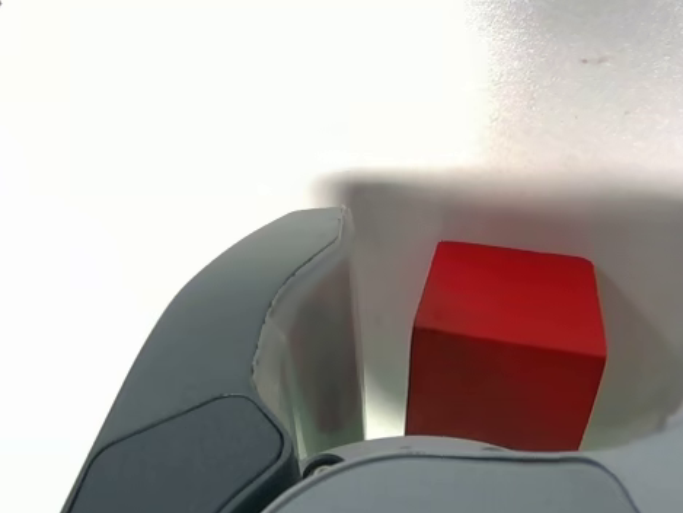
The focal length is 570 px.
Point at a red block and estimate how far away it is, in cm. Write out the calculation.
Position in the image: (510, 337)
Edge pixels: (412, 336), (604, 360)
Size in pixels = √((604 - 412)² + (360 - 336)²) = 193 px
True size ≈ 3.8 cm
Distance = focal length · true size / size in pixels = 570 · 3.8 / 193 = 11.2 cm
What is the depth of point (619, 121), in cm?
12.7
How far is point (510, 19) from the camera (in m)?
0.12
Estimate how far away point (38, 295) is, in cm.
21.0
